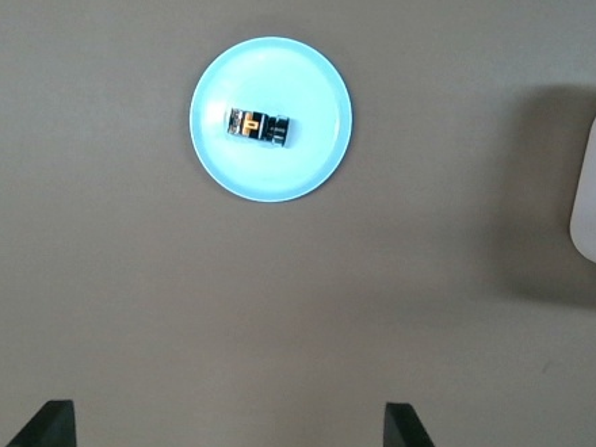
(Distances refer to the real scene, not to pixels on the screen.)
The vector from the point at (436, 444) to the point at (211, 207) has a length of 42 cm.
The range from the camera to the point at (373, 121) is 62 cm.
Seen from the camera, the point at (436, 444) lies at a depth of 68 cm.
Seen from the camera, the point at (71, 168) lies at a depth of 62 cm.
In camera coordinates, the point at (435, 155) has a depth of 63 cm.
From where the picture was taken, the point at (211, 207) is about 63 cm away.
The camera sees the point at (557, 404) at a depth of 68 cm.
distance from the point at (557, 404) to the point at (71, 168) is roughly 67 cm
